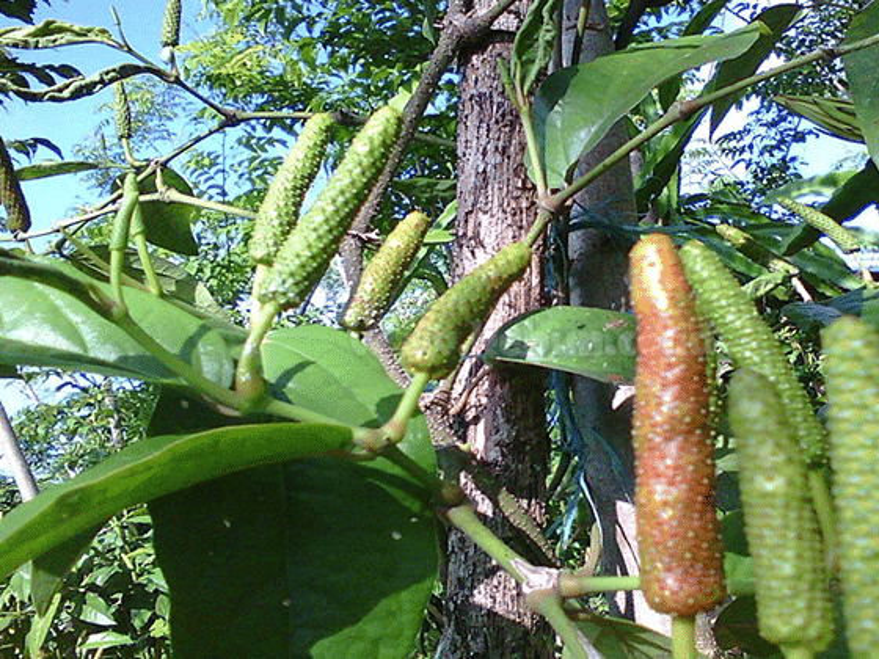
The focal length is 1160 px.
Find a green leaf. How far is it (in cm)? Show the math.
Location: (616, 91)
Edges: (536, 137), (757, 24)
Size in the image = sqrt((757 - 536)**2 + (137 - 24)**2) = 248 px
Real size ~ 6.2 cm
Distance from the camera = focal length * real size / size in the image = 1160 * 6.2 / 248 = 29.0 cm
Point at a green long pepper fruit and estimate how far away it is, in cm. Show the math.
Location: (779, 520)
Edges: (747, 369), (807, 648)
Size in the image = sqrt((807 - 747)**2 + (648 - 369)**2) = 285 px
Real size ~ 3.8 cm
Distance from the camera = focal length * real size / size in the image = 1160 * 3.8 / 285 = 15.5 cm
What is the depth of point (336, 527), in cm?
20.9
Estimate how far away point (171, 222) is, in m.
0.378
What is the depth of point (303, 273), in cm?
20.3
